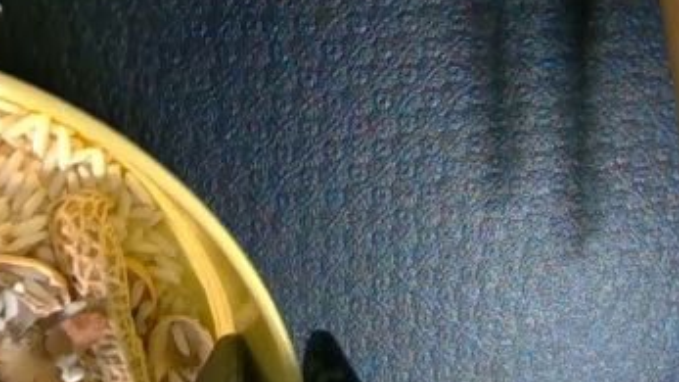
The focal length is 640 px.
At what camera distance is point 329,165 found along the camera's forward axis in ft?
0.39

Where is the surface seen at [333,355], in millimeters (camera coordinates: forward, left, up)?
(85, 1, -21)

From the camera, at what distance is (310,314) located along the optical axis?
12.9cm

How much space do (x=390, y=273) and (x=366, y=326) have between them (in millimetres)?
12

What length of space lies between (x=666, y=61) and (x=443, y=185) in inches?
2.04

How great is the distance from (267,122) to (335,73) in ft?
0.05

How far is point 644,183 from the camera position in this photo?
13.9 cm

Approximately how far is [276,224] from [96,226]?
34mm

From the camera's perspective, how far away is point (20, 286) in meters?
0.10

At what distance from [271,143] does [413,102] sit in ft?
0.09

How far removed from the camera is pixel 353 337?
13.4 cm

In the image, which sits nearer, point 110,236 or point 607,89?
point 110,236

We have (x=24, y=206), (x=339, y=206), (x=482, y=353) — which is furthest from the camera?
(x=482, y=353)

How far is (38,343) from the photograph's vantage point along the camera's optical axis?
0.10 metres

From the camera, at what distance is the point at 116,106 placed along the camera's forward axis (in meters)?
0.11

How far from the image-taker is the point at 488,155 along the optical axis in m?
0.13

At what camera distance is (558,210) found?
13.6 cm

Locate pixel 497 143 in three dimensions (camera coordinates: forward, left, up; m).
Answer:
(0.127, -0.031, 0.009)

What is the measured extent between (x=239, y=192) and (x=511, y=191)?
0.06 meters

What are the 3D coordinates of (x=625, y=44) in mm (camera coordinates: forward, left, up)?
(127, -56, 29)

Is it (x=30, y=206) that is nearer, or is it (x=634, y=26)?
(x=30, y=206)

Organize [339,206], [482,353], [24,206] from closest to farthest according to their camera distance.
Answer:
[24,206], [339,206], [482,353]

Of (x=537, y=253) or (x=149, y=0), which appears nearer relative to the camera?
(x=149, y=0)
